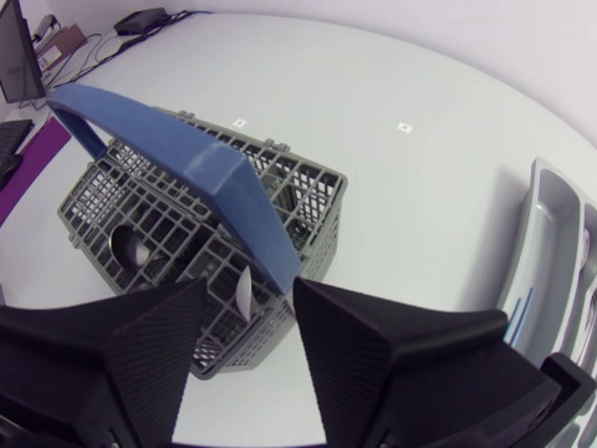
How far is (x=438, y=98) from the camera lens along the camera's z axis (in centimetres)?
37.5

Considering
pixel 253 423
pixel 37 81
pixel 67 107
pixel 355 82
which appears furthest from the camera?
pixel 37 81

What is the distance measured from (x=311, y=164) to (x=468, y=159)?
260 millimetres

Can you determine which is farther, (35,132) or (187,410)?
(35,132)

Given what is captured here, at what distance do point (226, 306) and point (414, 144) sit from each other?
12.11 inches

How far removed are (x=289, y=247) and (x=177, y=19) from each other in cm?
93.9

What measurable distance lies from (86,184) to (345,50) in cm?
48.2

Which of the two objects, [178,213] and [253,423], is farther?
[253,423]

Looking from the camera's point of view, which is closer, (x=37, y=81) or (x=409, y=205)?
(x=409, y=205)

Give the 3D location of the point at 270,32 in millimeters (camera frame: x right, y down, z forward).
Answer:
(-47, -426, 528)

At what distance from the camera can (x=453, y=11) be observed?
35.5 cm

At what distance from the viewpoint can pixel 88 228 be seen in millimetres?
182

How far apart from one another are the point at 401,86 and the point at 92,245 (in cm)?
45.7

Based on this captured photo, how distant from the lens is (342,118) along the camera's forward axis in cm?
37.0

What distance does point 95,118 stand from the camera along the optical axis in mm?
88

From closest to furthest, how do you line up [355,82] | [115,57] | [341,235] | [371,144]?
[341,235], [371,144], [355,82], [115,57]

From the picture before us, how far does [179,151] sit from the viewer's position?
7.8 cm

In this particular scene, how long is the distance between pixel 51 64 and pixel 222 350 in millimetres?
2307

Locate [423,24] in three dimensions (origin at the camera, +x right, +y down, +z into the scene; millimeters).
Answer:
(269, -384, 420)

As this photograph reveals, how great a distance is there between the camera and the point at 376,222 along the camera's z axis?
0.965ft

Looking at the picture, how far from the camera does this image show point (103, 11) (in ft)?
2.976

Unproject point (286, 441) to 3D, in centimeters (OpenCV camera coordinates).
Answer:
(-0.1, 19.6, 20.0)

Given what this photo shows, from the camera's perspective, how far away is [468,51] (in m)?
0.407
